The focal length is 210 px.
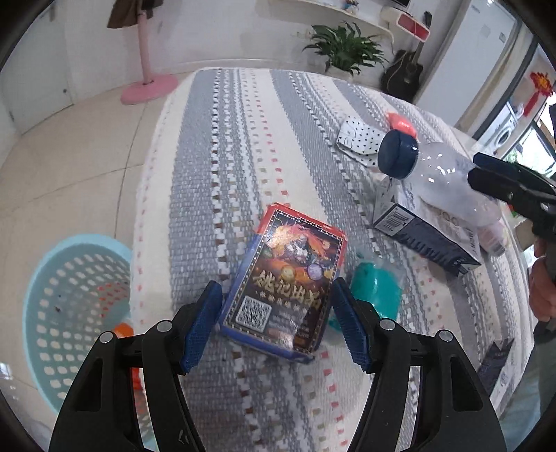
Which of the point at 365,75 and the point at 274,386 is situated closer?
the point at 274,386

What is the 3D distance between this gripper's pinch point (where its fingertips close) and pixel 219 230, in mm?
54

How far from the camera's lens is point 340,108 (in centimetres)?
26.7

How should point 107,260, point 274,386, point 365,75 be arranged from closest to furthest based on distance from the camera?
point 274,386 < point 107,260 < point 365,75

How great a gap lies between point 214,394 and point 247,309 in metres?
0.06

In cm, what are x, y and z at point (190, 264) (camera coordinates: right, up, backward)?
(-5.7, -2.2, -12.9)

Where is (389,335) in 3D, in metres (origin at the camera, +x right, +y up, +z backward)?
(0.042, -0.040, -0.066)

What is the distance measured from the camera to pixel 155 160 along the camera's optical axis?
0.561 ft

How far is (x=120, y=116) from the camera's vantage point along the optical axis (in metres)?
0.75

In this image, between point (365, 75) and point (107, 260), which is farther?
point (365, 75)

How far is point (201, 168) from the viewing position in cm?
16.6

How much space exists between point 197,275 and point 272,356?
68mm

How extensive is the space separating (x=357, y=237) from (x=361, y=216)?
0.02m

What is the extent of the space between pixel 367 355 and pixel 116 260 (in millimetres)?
257

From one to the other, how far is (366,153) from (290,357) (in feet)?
0.69

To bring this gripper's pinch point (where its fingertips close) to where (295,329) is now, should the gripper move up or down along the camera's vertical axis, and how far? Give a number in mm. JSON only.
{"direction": "down", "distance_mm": 19}

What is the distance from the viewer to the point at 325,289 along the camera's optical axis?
12.0cm

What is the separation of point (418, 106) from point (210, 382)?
2241 mm

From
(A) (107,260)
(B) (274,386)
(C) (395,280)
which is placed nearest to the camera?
(B) (274,386)

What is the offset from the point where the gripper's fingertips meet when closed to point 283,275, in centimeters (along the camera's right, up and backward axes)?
(0.3, 0.9, 1.2)

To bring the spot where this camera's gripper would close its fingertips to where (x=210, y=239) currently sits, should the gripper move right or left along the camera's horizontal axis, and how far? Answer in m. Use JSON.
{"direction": "left", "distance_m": 0.046}

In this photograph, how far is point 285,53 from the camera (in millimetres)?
1126

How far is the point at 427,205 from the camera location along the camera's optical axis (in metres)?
0.16

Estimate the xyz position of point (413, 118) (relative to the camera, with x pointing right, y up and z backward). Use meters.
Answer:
(0.283, 0.232, -0.338)

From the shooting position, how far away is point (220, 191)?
160 mm

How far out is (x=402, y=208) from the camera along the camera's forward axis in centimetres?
14.3

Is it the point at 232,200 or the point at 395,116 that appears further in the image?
the point at 395,116
